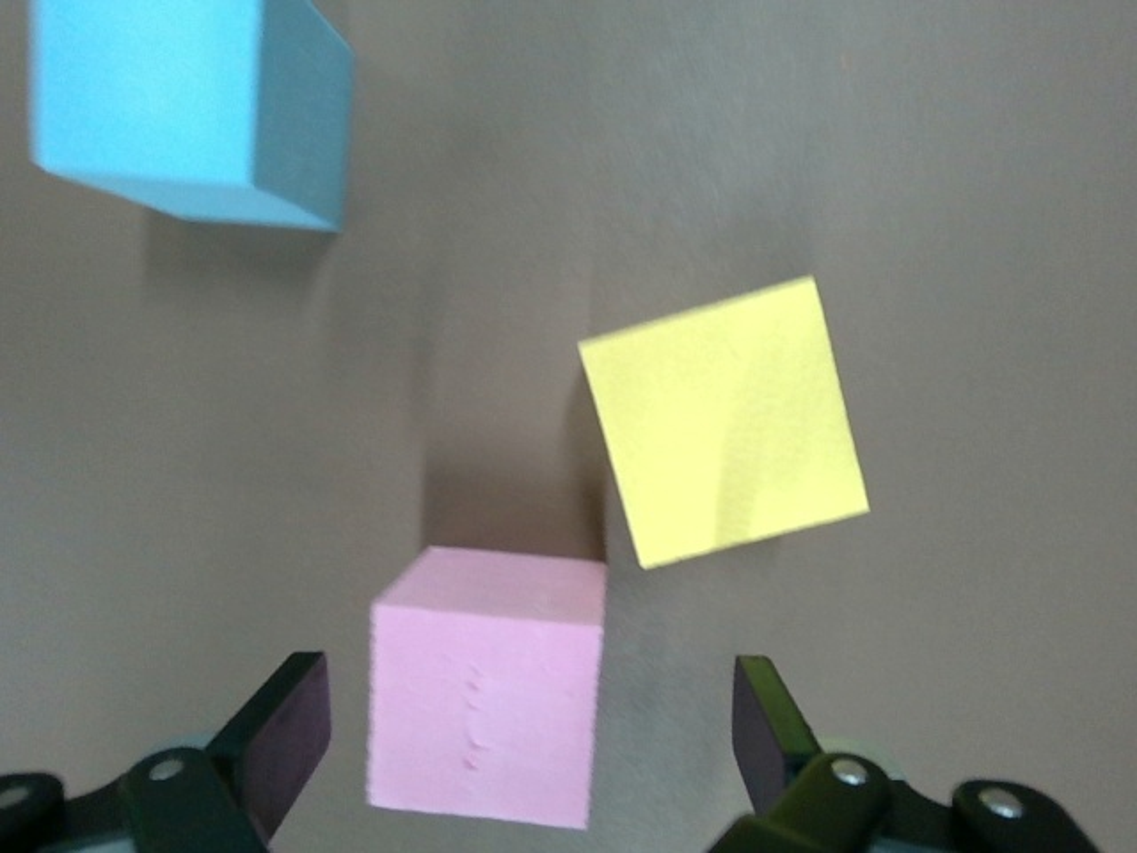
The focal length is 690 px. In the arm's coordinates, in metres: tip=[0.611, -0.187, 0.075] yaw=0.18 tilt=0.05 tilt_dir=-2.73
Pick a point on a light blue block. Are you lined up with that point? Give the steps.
Light blue block: at (203, 111)
Spot straight below the gripper: (540, 654)
Offset right in the image ≈ -0.083 m
Offset up in the image ≈ 0.145 m
Image right, in the arm's axes = (cos(yaw), sin(yaw)) = (cos(0.18), sin(0.18)) = (0.984, 0.179)
Image up, in the arm's axes = (-sin(yaw), cos(yaw)) = (-0.179, 0.984)
Move = offset right × image right + offset up × image up = -0.083 × (0.984, 0.179) + 0.145 × (-0.179, 0.984) = (-0.108, 0.128) m
Goal = tip + move = (0.611, -0.187) + (-0.108, 0.128) = (0.503, -0.059) m
Distance to move = √((-0.108)² + 0.128²) = 0.167 m
Lined up (within 0.02 m)? 0.167 ≥ 0.02, so no
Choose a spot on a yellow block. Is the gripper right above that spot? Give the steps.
Yellow block: at (723, 422)
Spot straight below the gripper: (540, 654)
Offset right in the image ≈ 0.049 m
Offset up in the image ≈ 0.063 m
Image right, in the arm's axes = (cos(yaw), sin(yaw)) = (cos(0.18), sin(0.18)) = (0.984, 0.179)
Image up, in the arm's axes = (-sin(yaw), cos(yaw)) = (-0.179, 0.984)
Move = offset right × image right + offset up × image up = 0.049 × (0.984, 0.179) + 0.063 × (-0.179, 0.984) = (0.037, 0.071) m
Goal = tip + move = (0.611, -0.187) + (0.037, 0.071) = (0.648, -0.116) m
Distance to move = √(0.037² + 0.071²) = 0.080 m
Lined up (within 0.02 m)? 0.080 ≥ 0.02, so no
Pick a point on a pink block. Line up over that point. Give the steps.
Pink block: at (487, 638)
Spot straight below the gripper: (540, 654)
Offset right in the image ≈ -0.013 m
Offset up in the image ≈ 0.004 m
Image right, in the arm's axes = (cos(yaw), sin(yaw)) = (cos(0.18), sin(0.18)) = (0.984, 0.179)
Image up, in the arm's axes = (-sin(yaw), cos(yaw)) = (-0.179, 0.984)
Move = offset right × image right + offset up × image up = -0.013 × (0.984, 0.179) + 0.004 × (-0.179, 0.984) = (-0.014, 0.002) m
Goal = tip + move = (0.611, -0.187) + (-0.014, 0.002) = (0.597, -0.185) m
Distance to move = √((-0.014)² + 0.002²) = 0.014 m
Lined up to begin with (within 0.02 m)? 0.014 < 0.02, so yes
